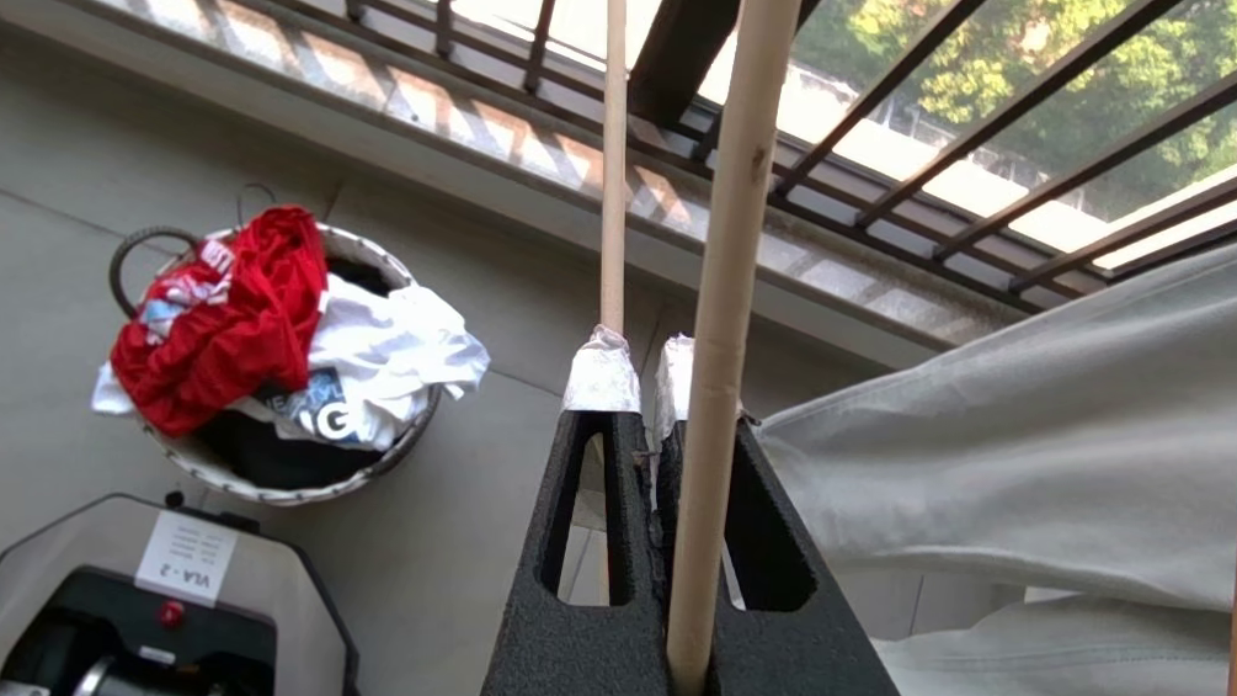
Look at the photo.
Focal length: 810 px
Of the white cloth located at (1024, 465) and the red garment located at (236, 344), which sits deeper in the scene?
red garment
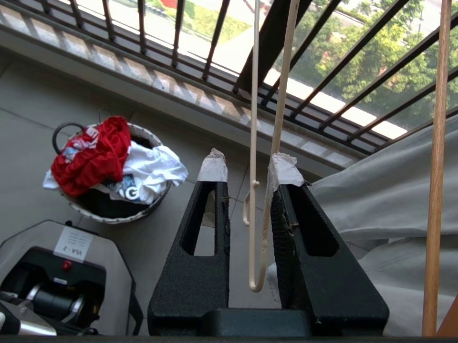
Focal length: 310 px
Of the white cloth located at (371, 196) and the red garment located at (96, 165), which sits deeper in the scene?
red garment
